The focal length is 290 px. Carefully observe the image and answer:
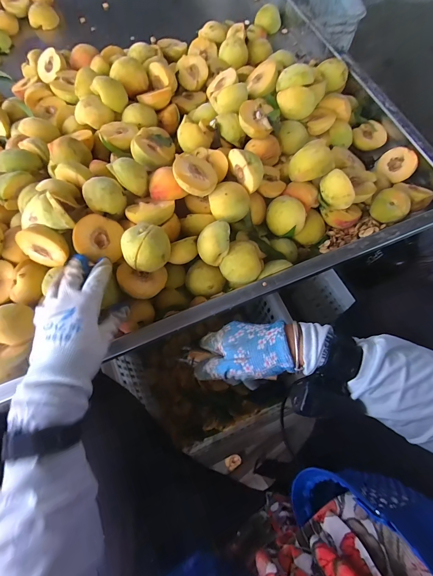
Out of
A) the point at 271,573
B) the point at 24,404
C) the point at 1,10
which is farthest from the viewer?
the point at 1,10

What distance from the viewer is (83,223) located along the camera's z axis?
366 mm

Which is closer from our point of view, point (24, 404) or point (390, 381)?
point (24, 404)

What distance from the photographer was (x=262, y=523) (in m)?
0.32

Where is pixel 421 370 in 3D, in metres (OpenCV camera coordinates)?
(0.206, 0.083, 0.288)

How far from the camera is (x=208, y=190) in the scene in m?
0.39

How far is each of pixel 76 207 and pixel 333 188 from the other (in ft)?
1.22

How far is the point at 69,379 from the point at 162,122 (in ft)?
1.52

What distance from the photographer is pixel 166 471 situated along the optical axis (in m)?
0.38

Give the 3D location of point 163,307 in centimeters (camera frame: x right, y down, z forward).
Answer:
(-7.7, 2.8, 42.1)

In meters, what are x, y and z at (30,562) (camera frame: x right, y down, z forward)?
(-0.141, 0.208, 0.217)

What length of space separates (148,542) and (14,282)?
373mm

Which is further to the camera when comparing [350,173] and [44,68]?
[44,68]

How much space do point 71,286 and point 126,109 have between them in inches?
13.82

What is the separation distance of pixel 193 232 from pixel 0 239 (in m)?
0.27

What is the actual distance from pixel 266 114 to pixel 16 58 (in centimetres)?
62.5

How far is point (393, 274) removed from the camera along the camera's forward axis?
721 millimetres

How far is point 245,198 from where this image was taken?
41.1 cm

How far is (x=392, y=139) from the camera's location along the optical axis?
52.3 cm

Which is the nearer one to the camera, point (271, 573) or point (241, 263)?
point (271, 573)

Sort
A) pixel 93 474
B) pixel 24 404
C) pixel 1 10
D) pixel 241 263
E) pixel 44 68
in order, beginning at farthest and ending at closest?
pixel 1 10 → pixel 44 68 → pixel 241 263 → pixel 93 474 → pixel 24 404

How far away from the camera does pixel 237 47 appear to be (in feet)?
1.87

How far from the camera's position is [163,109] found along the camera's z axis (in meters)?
0.52
